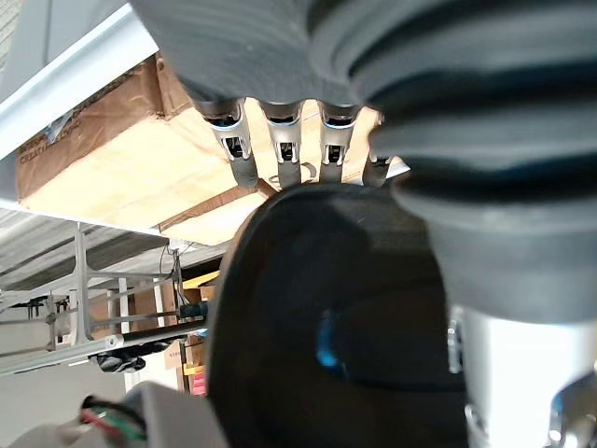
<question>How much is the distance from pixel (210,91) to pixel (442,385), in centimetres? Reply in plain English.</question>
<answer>distance from pixel (210,91) to pixel (442,385) is roughly 17.3 centimetres</answer>
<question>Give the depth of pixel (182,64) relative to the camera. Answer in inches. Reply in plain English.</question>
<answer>The camera sees pixel (182,64) at a depth of 3.0 inches.</answer>
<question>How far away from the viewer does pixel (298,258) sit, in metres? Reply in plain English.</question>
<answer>Pixel (298,258) sits 0.146 metres from the camera.</answer>
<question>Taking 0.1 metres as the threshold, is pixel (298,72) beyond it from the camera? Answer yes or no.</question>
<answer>No</answer>
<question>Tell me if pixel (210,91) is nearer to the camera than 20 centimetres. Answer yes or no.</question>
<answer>Yes</answer>
